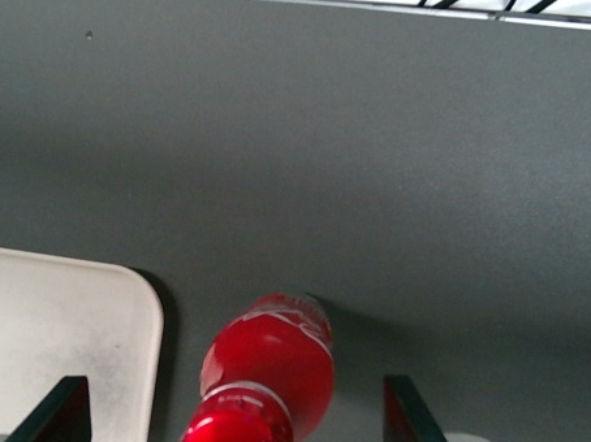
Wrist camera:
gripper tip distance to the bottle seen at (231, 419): 3.5 cm
